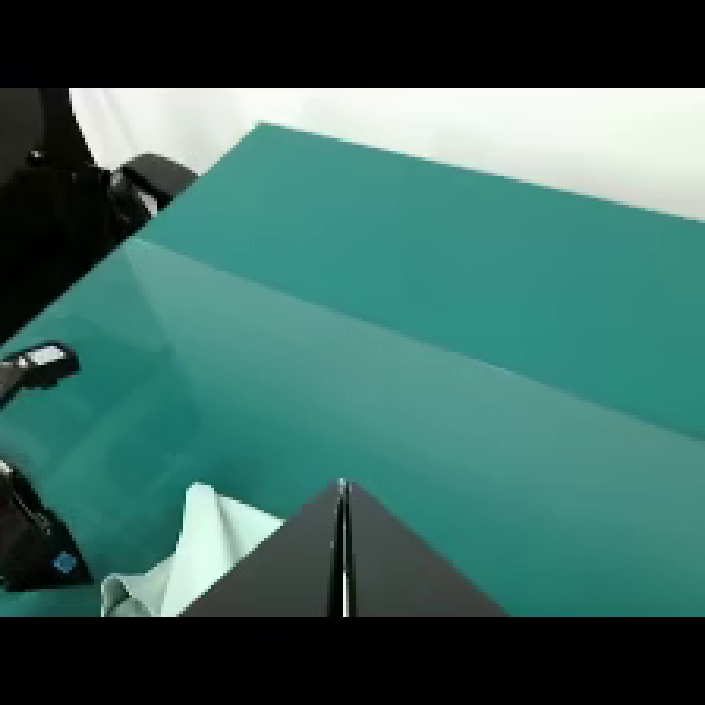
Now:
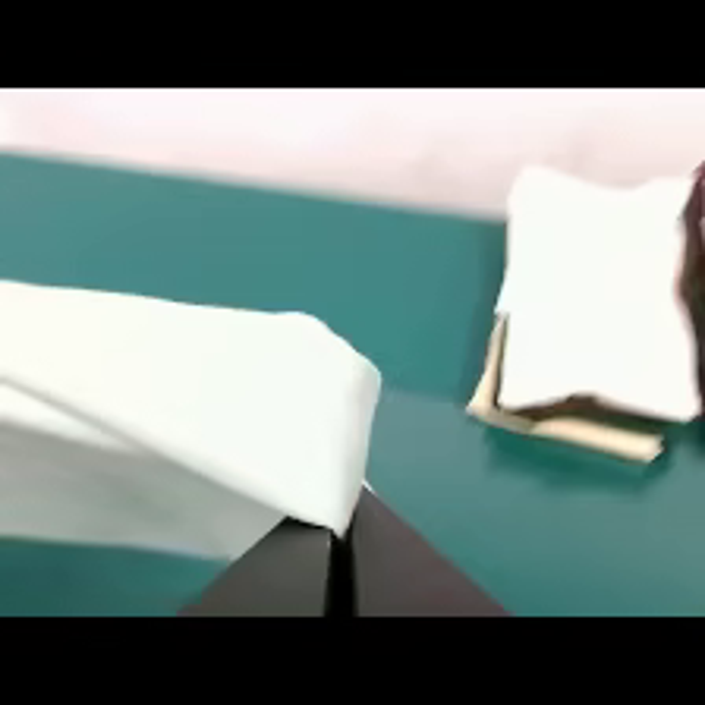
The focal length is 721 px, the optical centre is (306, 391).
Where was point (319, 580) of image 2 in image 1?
on the gripper
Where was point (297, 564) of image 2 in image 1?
on the gripper
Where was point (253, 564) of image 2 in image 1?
on the gripper
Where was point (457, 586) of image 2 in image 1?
on the gripper
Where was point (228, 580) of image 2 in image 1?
on the gripper
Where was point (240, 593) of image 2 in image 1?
on the gripper
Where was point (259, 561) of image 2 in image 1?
on the gripper
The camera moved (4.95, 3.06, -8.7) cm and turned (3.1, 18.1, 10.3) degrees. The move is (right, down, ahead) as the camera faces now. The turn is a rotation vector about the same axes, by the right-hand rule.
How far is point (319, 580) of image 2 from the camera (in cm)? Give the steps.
In image 1: it moves with the camera, so can't triangulate
Depth ≈ 11.6 cm
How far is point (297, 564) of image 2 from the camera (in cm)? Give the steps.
In image 1: it moves with the camera, so can't triangulate
Depth ≈ 12.2 cm
